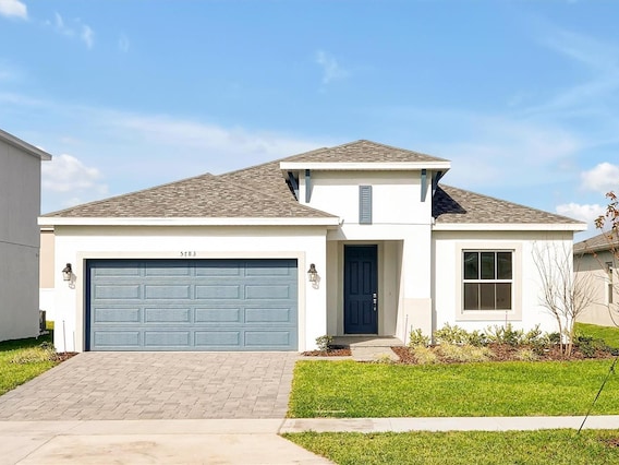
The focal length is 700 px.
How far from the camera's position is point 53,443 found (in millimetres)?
8951

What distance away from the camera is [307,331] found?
56.9 feet

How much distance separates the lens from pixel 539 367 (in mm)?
15009

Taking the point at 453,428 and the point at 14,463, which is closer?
the point at 14,463

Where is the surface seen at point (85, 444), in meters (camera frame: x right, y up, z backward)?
(-2.86, -2.71, -8.90)

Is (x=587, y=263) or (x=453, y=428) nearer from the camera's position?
(x=453, y=428)

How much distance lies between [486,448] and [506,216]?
1186 centimetres

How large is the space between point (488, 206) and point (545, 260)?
2.23 meters

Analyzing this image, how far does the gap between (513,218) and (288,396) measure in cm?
1005

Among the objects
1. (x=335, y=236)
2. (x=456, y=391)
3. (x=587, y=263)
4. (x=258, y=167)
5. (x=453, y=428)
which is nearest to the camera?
(x=453, y=428)

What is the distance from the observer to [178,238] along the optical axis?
17.5 metres

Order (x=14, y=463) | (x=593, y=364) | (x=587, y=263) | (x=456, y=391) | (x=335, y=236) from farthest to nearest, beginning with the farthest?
(x=587, y=263), (x=335, y=236), (x=593, y=364), (x=456, y=391), (x=14, y=463)

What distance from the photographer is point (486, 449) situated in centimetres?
855

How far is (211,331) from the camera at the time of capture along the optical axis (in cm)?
1742

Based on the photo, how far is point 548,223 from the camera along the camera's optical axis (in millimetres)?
19214

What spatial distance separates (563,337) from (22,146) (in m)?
18.6

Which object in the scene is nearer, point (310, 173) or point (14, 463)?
point (14, 463)

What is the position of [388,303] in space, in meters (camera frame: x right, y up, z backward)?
(2.27, -2.05, -20.21)

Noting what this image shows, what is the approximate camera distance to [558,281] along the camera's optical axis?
19.3m

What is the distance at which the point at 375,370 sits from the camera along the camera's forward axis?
14358mm

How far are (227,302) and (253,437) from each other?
832cm

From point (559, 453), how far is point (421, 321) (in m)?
10.4

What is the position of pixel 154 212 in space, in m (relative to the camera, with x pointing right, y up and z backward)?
(-3.92, 0.51, -17.63)
